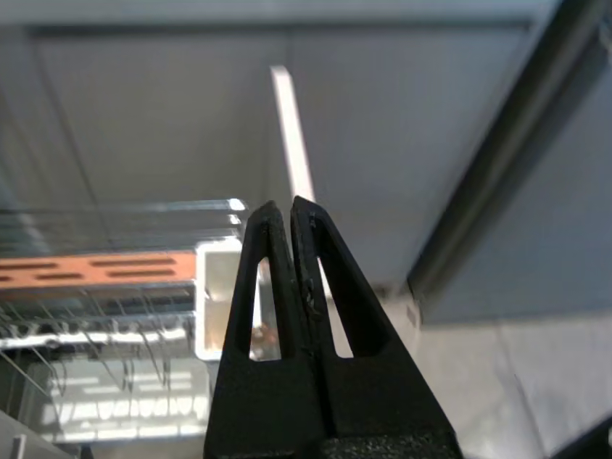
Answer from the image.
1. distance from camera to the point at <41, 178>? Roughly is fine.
Approximately 73 cm
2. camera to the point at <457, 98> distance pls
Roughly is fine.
Approximately 74 cm
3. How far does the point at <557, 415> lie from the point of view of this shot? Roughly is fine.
Approximately 113 cm
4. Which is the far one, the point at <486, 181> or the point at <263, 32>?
The point at <486, 181>
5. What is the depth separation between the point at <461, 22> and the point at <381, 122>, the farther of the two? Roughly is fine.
Approximately 12 cm
